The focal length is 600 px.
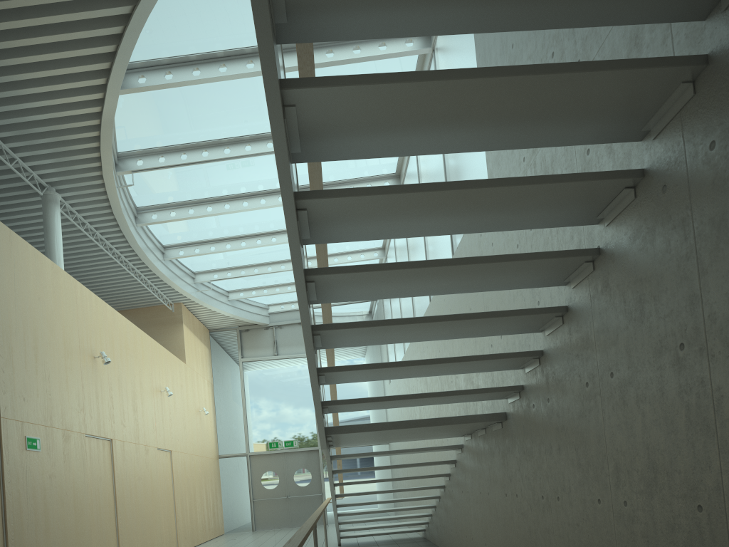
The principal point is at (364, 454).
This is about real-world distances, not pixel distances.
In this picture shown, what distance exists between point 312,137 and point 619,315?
166cm

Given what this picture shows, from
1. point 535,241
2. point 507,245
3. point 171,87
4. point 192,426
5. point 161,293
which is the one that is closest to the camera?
point 535,241

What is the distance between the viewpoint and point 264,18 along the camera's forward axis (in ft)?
5.90

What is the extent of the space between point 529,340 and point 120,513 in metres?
6.87

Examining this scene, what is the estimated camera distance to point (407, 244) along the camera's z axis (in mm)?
10162

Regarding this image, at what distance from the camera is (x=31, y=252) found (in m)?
6.88

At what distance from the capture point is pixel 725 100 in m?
2.07

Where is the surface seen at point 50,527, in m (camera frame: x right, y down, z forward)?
(-3.52, 0.82, 6.78)

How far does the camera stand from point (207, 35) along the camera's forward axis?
20.8 ft

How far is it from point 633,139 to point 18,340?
616 centimetres

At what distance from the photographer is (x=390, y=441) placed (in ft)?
21.2

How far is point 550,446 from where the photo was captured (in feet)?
13.3

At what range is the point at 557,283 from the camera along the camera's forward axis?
3.52m

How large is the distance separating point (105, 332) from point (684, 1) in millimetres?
8457

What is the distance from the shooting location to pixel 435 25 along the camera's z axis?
2.05 meters

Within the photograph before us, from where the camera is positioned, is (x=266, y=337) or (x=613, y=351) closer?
(x=613, y=351)

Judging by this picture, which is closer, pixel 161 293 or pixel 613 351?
pixel 613 351

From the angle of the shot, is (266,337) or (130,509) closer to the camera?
(130,509)

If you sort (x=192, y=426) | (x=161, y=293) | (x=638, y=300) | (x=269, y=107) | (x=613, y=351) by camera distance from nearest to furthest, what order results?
(x=269, y=107) < (x=638, y=300) < (x=613, y=351) < (x=161, y=293) < (x=192, y=426)

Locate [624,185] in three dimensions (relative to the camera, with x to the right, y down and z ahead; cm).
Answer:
(115, -119, 268)

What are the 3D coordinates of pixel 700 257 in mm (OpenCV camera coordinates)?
(1265, -741, 2275)

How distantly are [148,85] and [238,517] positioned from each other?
11.6m

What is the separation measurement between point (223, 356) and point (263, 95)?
983 centimetres
